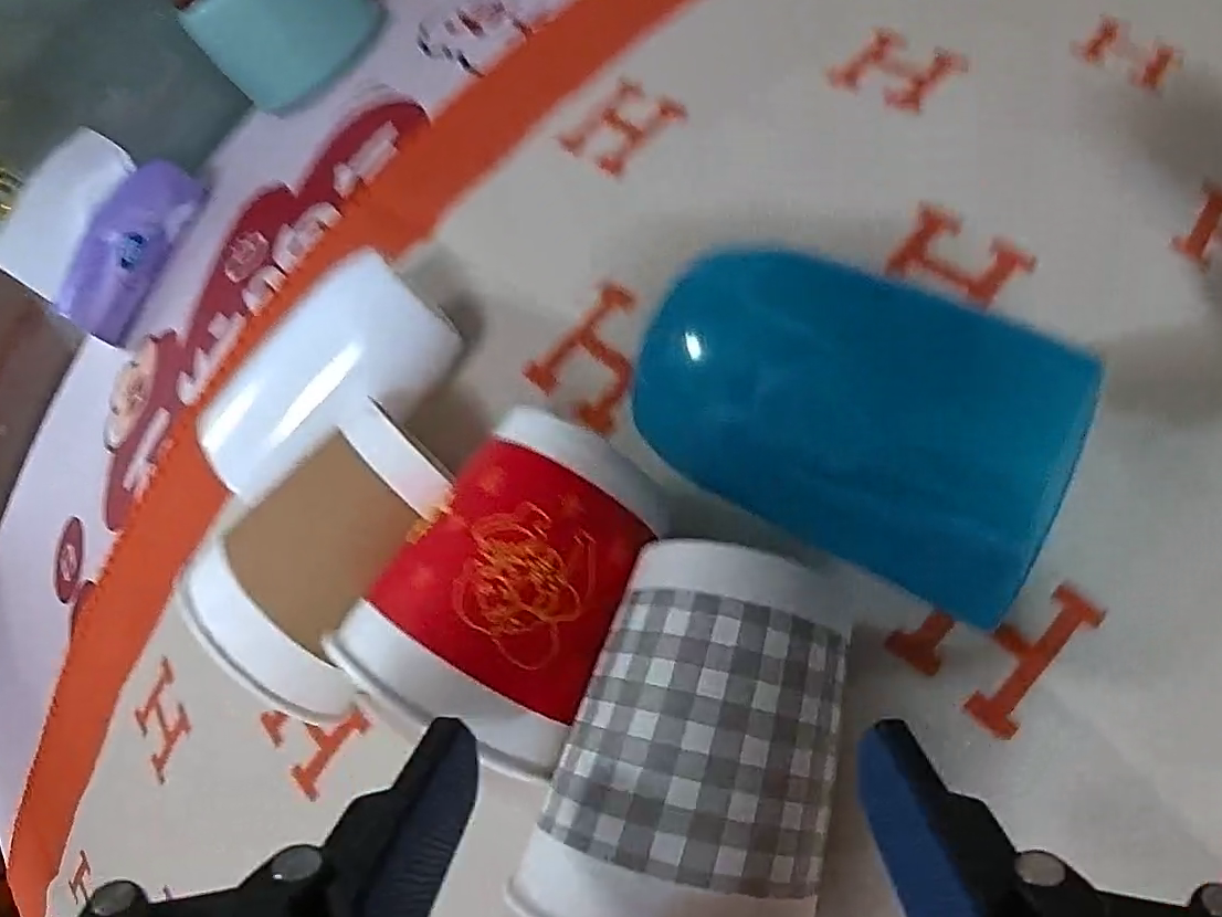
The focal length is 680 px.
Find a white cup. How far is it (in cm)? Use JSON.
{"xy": [675, 850], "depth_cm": 11.7}
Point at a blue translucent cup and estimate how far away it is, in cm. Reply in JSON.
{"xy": [909, 430], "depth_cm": 12.7}
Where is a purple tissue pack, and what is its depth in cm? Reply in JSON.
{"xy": [123, 251], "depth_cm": 32.8}
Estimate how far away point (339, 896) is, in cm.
7.0
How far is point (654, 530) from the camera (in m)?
0.167
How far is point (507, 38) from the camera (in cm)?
29.3
